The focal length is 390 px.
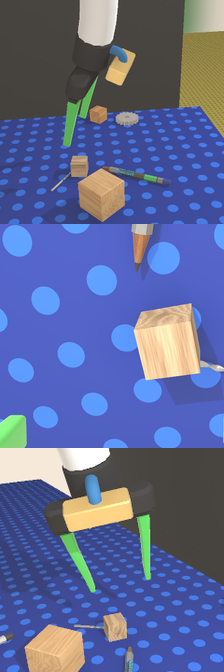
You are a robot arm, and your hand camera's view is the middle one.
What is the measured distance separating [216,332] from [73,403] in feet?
0.338

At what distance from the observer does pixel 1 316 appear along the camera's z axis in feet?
0.801

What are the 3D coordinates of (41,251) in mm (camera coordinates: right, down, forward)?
(-40, -48, 223)

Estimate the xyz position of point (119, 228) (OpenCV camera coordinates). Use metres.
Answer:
(0.004, -0.057, 0.209)

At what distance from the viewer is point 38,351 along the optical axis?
24.9 cm

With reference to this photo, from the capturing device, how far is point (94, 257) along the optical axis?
218 mm

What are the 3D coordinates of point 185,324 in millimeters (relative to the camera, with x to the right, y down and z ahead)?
(36, -6, 192)

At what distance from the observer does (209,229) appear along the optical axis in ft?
0.656

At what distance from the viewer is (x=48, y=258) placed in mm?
224

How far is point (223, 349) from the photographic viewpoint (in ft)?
0.733

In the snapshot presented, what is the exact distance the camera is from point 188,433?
0.250 metres

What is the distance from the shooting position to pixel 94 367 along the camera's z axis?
245 mm

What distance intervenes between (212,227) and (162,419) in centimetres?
12.2

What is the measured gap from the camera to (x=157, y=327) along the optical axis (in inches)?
7.69
